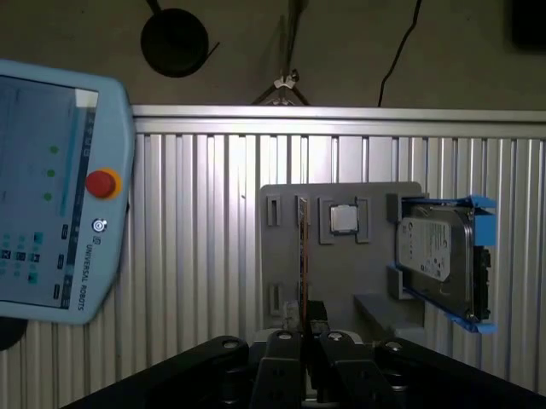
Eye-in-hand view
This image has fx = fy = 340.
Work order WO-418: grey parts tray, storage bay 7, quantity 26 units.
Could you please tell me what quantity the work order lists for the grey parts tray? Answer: The work order lists a quantity of 26 units.
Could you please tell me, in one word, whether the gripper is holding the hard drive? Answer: No
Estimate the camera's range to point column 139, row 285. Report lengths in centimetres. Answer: 42.5
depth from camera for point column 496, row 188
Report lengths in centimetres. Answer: 44.2
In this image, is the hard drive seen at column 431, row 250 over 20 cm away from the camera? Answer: yep
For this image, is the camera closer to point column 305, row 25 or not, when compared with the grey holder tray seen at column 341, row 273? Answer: nope
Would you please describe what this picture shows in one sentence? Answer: A robot's gripper reaches over a grey tray holding computer parts, including a small square chip and a hard drive with blue edging, on a ribbed metal table with a robot control pendant at the left.
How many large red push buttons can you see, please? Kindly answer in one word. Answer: One
